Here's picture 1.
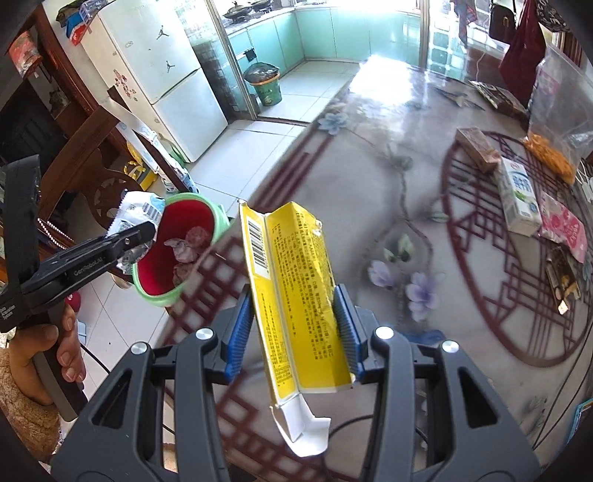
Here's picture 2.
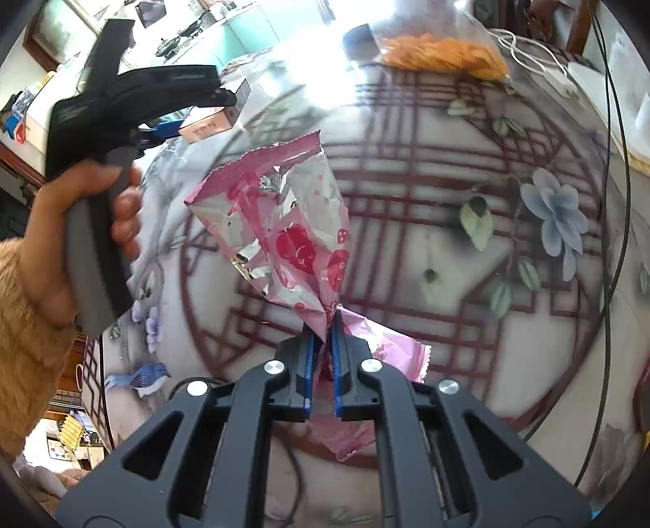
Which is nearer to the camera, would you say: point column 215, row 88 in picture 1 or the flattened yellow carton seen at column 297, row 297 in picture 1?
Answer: Pretty sure it's the flattened yellow carton seen at column 297, row 297 in picture 1.
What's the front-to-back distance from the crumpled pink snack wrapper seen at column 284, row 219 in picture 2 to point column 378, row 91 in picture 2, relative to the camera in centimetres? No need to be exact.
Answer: 14cm farther.
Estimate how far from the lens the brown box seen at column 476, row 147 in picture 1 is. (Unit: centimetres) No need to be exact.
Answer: Roughly 26cm from the viewpoint.
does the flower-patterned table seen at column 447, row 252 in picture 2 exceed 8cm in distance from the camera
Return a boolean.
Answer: True
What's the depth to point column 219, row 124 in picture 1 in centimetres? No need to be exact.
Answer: I'd say 166cm.
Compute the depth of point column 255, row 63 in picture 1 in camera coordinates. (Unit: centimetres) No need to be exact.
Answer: The camera is 161cm from point column 255, row 63 in picture 1.
